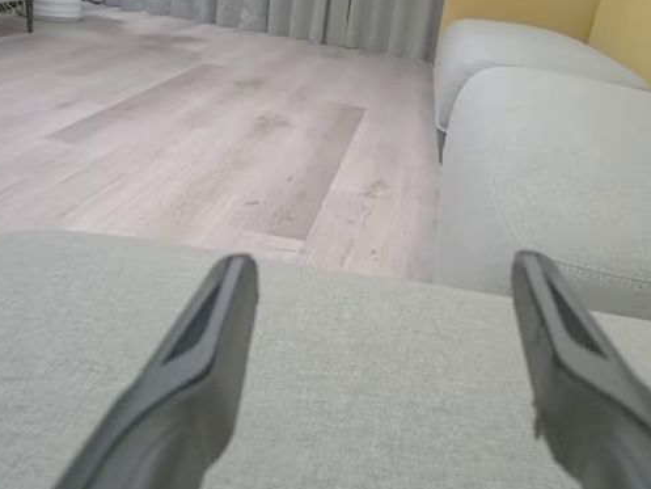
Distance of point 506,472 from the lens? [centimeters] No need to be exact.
Approximately 26 cm.
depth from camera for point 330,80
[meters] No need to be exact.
Maybe 2.69 m.
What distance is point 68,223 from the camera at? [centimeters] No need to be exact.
It's roughly 123 cm from the lens.
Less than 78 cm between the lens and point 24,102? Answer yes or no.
No
